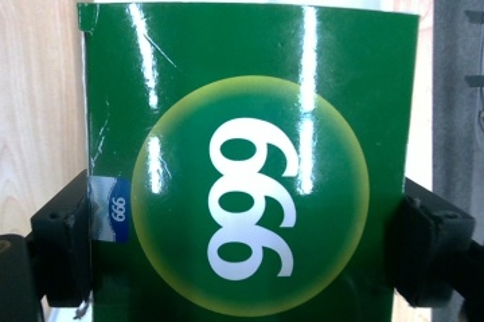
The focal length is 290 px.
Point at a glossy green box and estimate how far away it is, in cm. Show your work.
Location: (249, 95)
Opposite edges: (89, 161), (404, 162)
Size in pixels = sqrt((404 - 89)^2 + (162 - 161)^2) = 315 px
True size ≈ 7.6 cm
Distance = focal length * true size / size in pixels = 290 * 7.6 / 315 = 7.0 cm
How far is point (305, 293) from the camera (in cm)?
7.5
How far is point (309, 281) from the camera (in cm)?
7.4
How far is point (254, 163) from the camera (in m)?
0.070
